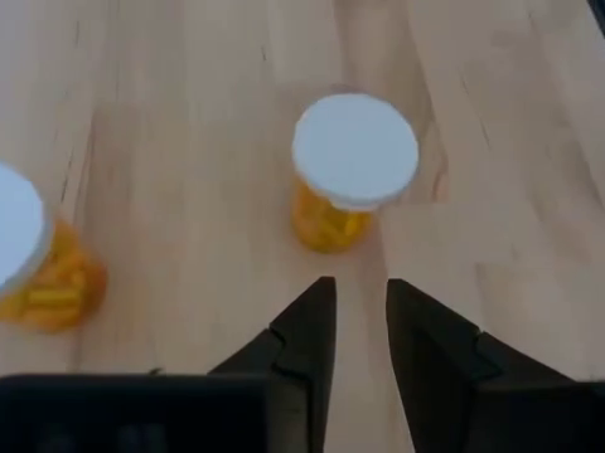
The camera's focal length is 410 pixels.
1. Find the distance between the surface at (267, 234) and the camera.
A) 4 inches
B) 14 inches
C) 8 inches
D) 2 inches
C)
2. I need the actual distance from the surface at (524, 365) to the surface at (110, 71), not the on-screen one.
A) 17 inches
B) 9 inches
B)
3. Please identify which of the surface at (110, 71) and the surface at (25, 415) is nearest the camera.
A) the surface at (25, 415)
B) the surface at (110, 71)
A)
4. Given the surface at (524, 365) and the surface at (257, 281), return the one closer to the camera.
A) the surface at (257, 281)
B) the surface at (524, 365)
B)
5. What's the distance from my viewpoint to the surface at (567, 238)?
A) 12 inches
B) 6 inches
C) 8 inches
C)
